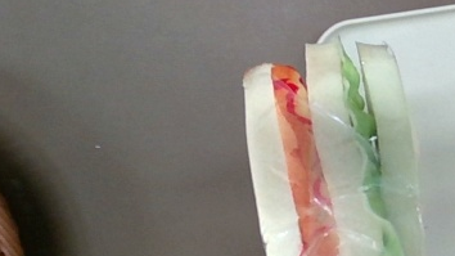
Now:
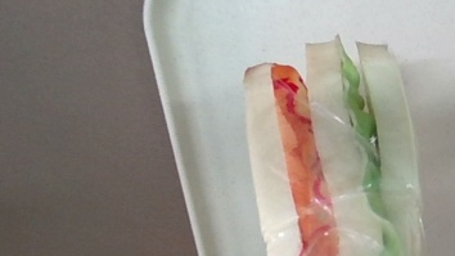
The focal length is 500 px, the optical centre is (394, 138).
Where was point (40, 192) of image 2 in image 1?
[236, 171]
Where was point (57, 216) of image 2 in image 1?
[245, 187]
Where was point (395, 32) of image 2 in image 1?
[454, 70]
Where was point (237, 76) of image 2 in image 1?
hidden
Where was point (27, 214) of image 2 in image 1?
[227, 185]
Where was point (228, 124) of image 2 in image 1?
hidden
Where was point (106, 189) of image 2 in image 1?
hidden
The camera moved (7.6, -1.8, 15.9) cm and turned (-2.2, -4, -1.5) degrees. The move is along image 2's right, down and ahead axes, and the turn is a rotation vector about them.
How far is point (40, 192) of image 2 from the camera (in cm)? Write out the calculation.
Same point in image 1: (236, 171)
Lens distortion: small
Corrected for the turn = (236, 171) rotated by (2.2, 4, 1.5) degrees = (273, 148)
Disparity in x = 273 − 40 = 233 px
Pixels from centre = 273 − 394 = -121 px
Depth = (focal length × move right − pixels from centre × move ahead) / disparity = (500 × 7.6 − (-121) × 15.9) / 233 = (3800 − (-1923.9)) / 233 = 5723.9 / 233 = 24.6 cm
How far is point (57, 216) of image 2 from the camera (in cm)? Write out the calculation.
Same point in image 1: (245, 187)
Lens distortion: small
Corrected for the turn = (245, 187) rotated by (2.2, 4, 1.5) degrees = (282, 164)
Disparity in x = 282 − 57 = 225 px
Pixels from centre = 282 − 394 = -112 px
Depth = (focal length × move right − pixels from centre × move ahead) / disparity = (500 × 7.6 − (-112) × 15.9) / 225 = (3800 − (-1780.8)) / 225 = 5580.8 / 225 = 24.8 cm
